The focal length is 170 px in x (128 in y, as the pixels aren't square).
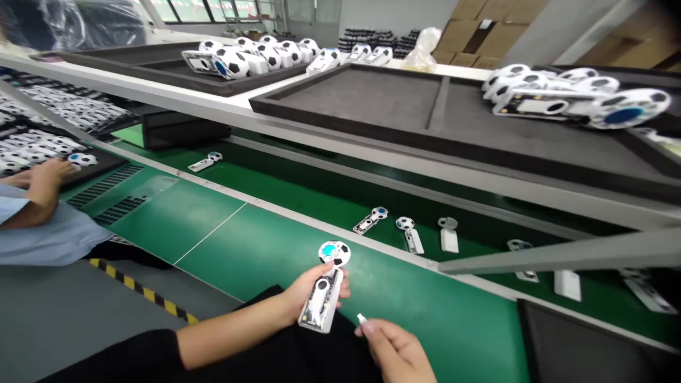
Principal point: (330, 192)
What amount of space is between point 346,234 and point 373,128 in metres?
0.526

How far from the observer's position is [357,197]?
122.6cm

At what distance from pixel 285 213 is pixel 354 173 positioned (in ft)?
1.431

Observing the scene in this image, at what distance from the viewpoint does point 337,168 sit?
0.888 metres

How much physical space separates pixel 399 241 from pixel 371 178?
0.396 metres

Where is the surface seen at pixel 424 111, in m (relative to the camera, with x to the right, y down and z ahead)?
(0.163, -0.185, 0.289)

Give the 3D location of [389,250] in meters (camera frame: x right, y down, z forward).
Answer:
(0.219, 0.277, 0.607)

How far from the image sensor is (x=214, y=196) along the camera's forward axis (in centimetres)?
73.9

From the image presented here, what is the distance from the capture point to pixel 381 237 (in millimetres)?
672

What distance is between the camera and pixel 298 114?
0.249 metres

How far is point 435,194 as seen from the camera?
2.443 ft

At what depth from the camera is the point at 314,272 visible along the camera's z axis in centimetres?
29.4

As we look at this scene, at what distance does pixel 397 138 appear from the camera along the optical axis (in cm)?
22.3

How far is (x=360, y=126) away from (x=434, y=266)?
666 millimetres

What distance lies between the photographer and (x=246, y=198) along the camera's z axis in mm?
748

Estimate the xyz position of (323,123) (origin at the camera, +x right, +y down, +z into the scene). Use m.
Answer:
(-0.009, -0.134, 0.243)

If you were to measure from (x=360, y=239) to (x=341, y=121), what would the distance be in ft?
1.801
